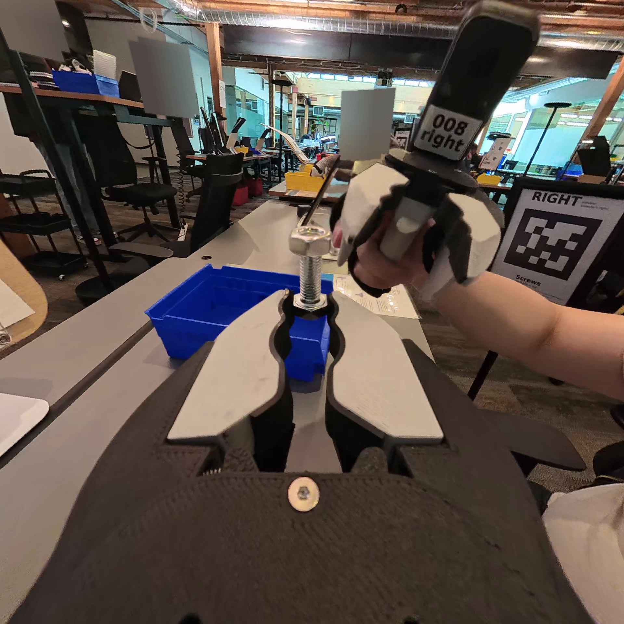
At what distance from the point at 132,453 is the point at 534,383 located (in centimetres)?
197.9

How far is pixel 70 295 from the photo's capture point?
186.6 cm

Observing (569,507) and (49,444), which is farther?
(569,507)

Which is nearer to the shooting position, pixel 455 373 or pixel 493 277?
pixel 493 277

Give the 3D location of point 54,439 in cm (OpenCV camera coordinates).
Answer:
(-33.1, 16.4, 33.6)

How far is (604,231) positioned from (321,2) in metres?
6.017

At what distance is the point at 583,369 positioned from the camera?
31.6 cm

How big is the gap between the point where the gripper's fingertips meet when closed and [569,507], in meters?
0.502

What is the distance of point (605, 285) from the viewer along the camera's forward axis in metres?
1.309

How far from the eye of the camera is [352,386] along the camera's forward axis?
0.250ft

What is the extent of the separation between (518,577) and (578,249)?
87.3 cm

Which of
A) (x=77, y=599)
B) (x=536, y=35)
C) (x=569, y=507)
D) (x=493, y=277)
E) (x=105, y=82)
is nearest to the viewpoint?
(x=77, y=599)

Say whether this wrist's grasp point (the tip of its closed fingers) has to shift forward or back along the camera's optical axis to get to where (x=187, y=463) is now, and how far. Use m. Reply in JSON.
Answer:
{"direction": "back", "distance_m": 0.086}

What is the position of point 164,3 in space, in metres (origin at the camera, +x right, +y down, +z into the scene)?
(-2.268, -4.753, 4.037)

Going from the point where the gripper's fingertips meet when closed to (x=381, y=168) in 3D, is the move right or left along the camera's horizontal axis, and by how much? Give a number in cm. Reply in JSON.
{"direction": "right", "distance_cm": 4.7}

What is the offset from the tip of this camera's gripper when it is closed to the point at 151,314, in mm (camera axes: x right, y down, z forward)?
(-258, 13, 279)

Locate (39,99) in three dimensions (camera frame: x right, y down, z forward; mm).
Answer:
(-1773, -1378, 1702)

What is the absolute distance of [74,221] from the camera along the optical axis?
2.964 meters

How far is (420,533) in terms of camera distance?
0.148 ft

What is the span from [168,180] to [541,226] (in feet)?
10.968

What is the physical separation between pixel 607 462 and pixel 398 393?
850mm

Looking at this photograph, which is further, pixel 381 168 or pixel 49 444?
pixel 49 444

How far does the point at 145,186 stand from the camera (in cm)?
256.8

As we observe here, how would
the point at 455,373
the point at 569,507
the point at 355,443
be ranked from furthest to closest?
the point at 455,373, the point at 569,507, the point at 355,443

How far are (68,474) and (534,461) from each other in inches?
30.39

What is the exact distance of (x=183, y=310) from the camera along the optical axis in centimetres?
50.3

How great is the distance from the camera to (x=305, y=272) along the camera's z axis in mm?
115
